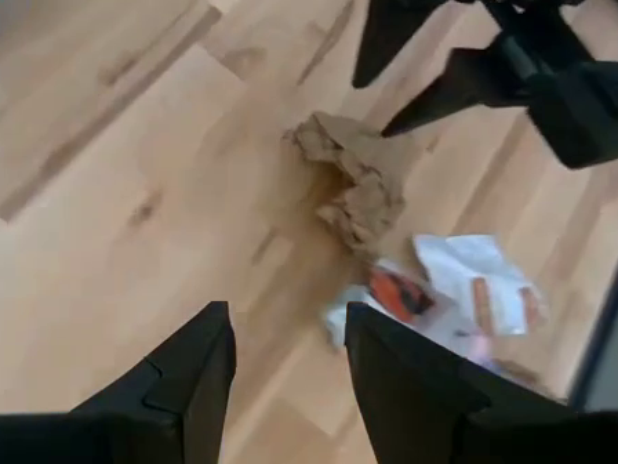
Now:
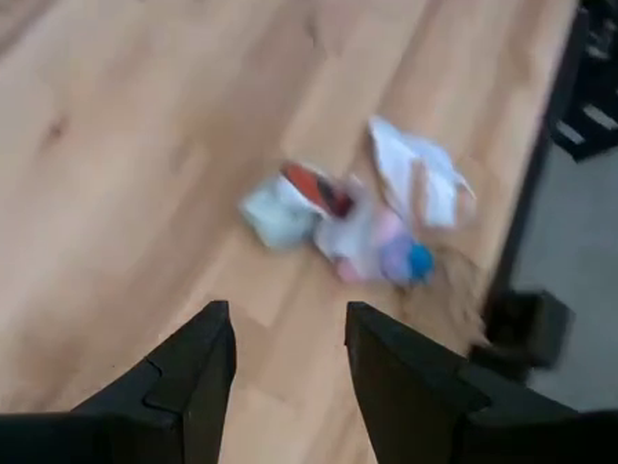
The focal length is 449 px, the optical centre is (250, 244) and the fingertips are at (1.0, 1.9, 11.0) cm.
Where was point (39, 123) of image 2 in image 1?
[130, 201]
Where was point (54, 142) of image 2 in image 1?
[142, 223]
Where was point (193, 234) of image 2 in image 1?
[271, 328]
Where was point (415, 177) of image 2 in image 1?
[479, 299]
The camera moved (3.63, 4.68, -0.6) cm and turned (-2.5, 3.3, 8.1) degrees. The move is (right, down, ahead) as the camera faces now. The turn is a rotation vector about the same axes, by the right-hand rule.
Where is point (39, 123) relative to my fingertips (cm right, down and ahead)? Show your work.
Same point in image 1: (130, 201)
Lens distortion: small
Without the rotation = (130, 201) rotated by (2.5, -3.3, -8.1) degrees = (95, 200)
Disparity in y = 200 - 123 = 77 px
Pixels from centre = 200 - 244 = -44 px
Depth = (focal length * move down - pixels from centre * move ahead) / disparity = (449 * 4.68 - (-44) * (-0.6)) / 77 = (2101.32 - 26.4) / 77 = 2074.92 / 77 = 26.9 cm
Right of the camera: about -12.8 cm
Down from the camera: about -7.3 cm
From the fingertips = (right, down, depth) - fingertips = (-12.8, -7.3, 26.9) - (1.0, 1.9, 11.0) = (-13.8, -9.2, 15.9) cm
If I closed now, would that point be between the fingertips? no
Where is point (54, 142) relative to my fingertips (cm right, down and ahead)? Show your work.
Same point in image 1: (142, 223)
Lens distortion: small
Without the rotation = (142, 223) rotated by (2.5, -3.3, -8.1) degrees = (111, 220)
Disparity in y = 220 - 142 = 78 px
Pixels from centre = 220 - 244 = -24 px
Depth = (focal length * move down - pixels from centre * move ahead) / disparity = (449 * 4.68 - (-24) * (-0.6)) / 78 = (2101.32 - 14.4) / 78 = 2086.92 / 78 = 26.8 cm
Right of the camera = (x - centre x) * depth / focal length = (54 - 250) * 26.8 / 449 = -11.7 cm
Down from the camera = (y - centre y) * depth / focal length = (142 - 244) * 26.8 / 449 = -6.1 cm
From the fingertips = (right, down, depth) - fingertips = (-11.7, -6.1, 26.8) - (1.0, 1.9, 11.0) = (-12.7, -8.0, 15.8) cm
If I closed now, would that point be between the fingertips? no
